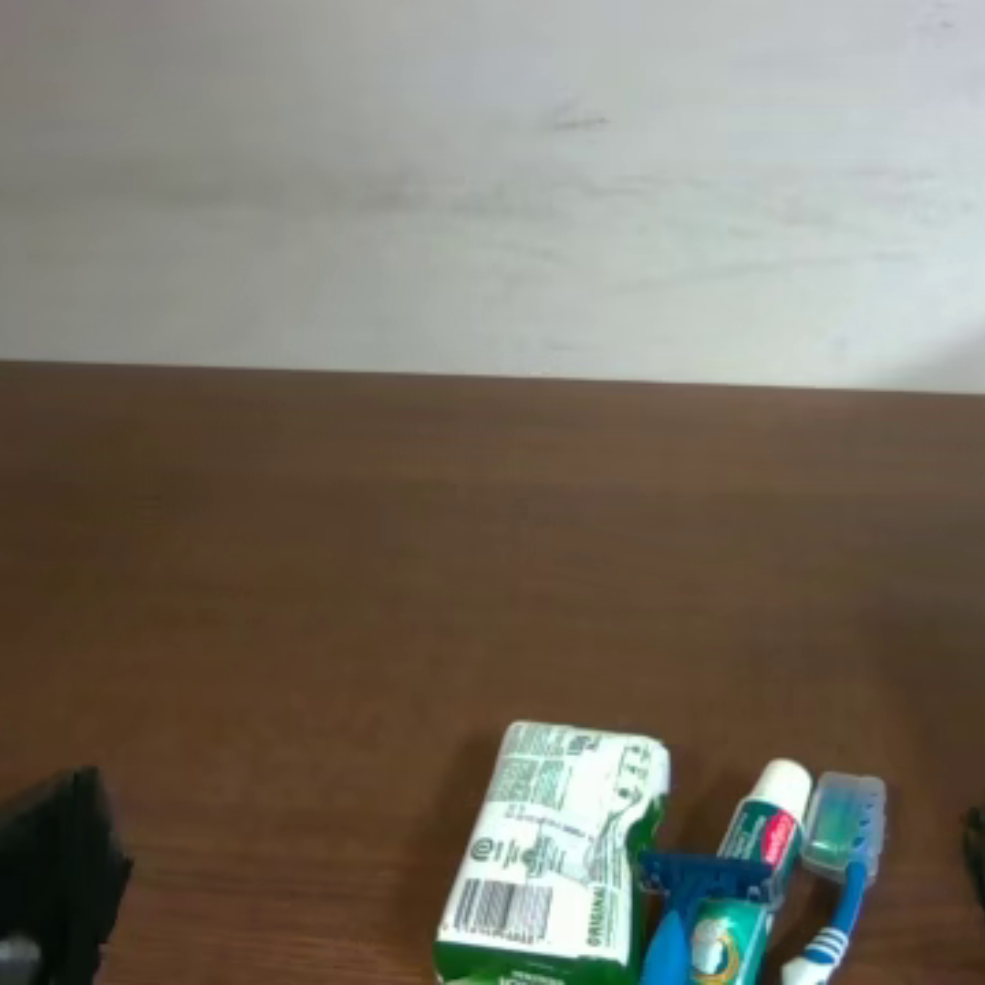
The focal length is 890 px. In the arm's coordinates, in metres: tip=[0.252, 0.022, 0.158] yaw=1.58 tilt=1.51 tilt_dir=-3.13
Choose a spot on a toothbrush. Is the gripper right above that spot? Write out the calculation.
Toothbrush: at (846, 808)
Where the gripper would land: below the picture
Error right in the picture ≈ 0.097 m
Error up in the picture ≈ 0.133 m
Picture right, in the arm's axes = (cos(yaw), sin(yaw)) = (cos(1.58), sin(1.58)) = (-0.009, 1.000)
Picture up, in the arm's axes = (-sin(yaw), cos(yaw)) = (-1.000, -0.009)
Move = error right × picture right + error up × picture up = 0.097 × (-0.009, 1.000) + 0.133 × (-1.000, -0.009) = (-0.134, 0.096) m
Target = tip + move = (0.252, 0.022) + (-0.134, 0.096) = (0.118, 0.118) m
Distance to move = √((-0.134)² + 0.096²) = 0.165 m
Lined up (within 0.02 m)? 0.165 ≥ 0.02, so no
